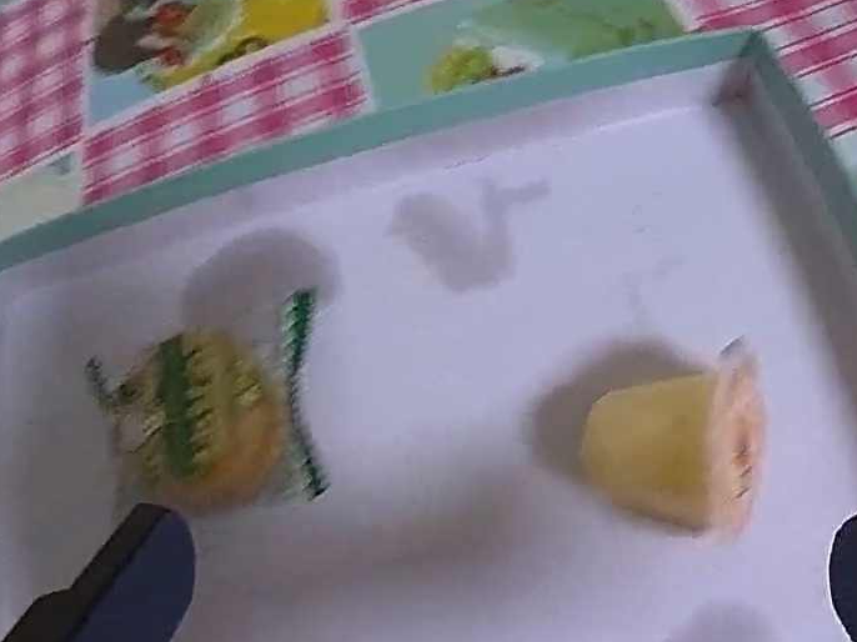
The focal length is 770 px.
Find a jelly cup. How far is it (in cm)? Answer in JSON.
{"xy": [677, 441], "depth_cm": 16.2}
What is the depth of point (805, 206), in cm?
21.6
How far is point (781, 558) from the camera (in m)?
0.179
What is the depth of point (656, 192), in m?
0.232
